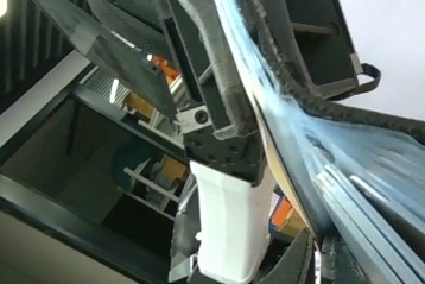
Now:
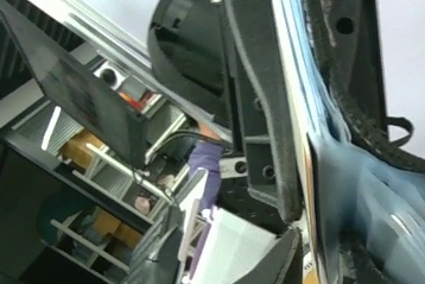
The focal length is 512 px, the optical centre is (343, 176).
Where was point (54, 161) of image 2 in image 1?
[120, 112]
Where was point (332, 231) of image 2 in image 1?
moved
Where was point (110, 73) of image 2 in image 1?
hidden
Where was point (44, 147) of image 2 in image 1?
[110, 99]
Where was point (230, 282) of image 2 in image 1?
[240, 237]
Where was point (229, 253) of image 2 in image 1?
[234, 209]
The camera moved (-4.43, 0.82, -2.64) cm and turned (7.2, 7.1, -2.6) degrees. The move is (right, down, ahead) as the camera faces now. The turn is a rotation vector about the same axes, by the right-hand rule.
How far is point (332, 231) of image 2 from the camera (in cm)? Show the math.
Match in image 1: it moved, so can't triangulate
Depth ~ 14.9 cm
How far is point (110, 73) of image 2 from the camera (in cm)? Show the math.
Match in image 1: hidden, so can't triangulate
Depth ~ 70.9 cm
